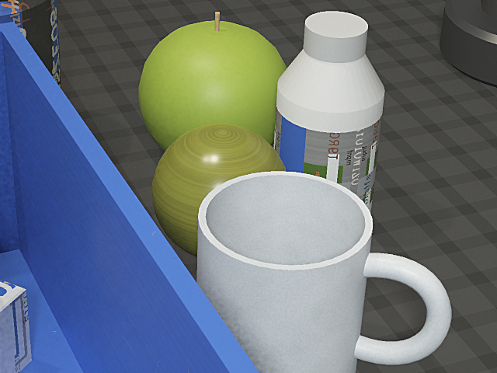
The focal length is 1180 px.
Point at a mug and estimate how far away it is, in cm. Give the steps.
Location: (307, 297)
Opposite edges: (197, 271), (430, 271)
Apparent size = 430 - 197 = 233 px
Physical size ≈ 9.4 cm
Distance = focal length · physical size / apparent size = 1180 · 9.4 / 233 = 47.6 cm
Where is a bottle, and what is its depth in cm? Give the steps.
Location: (331, 106)
Opposite edges: (276, 103), (381, 115)
Apparent size = √((381 - 276)² + (115 - 103)²) = 106 px
Physical size ≈ 5.1 cm
Distance = focal length · physical size / apparent size = 1180 · 5.1 / 106 = 56.8 cm
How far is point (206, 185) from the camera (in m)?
0.539
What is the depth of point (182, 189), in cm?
54.3
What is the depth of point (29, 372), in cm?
50.3
